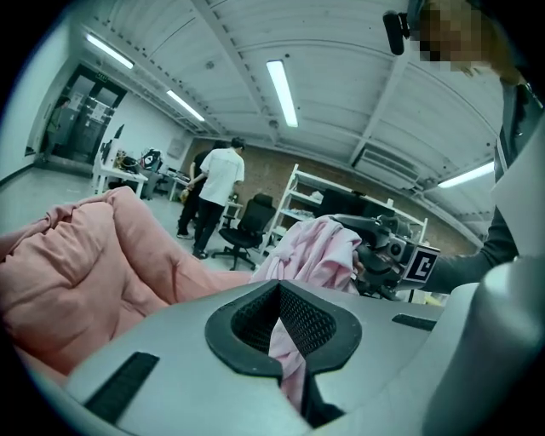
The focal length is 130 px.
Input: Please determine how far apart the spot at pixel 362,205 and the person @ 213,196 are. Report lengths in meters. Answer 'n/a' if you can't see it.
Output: 2.24
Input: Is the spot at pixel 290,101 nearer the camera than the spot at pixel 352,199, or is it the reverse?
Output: spot at pixel 290,101
